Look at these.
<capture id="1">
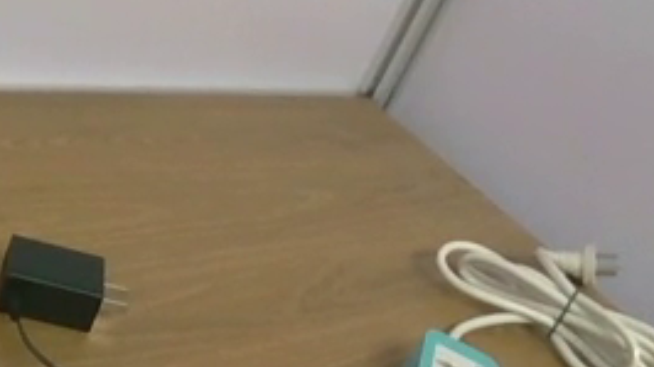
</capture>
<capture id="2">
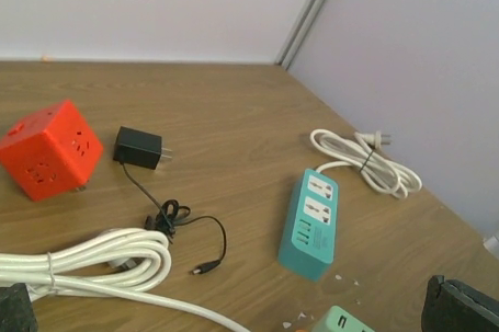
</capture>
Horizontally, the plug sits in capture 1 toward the left.
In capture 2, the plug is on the left.
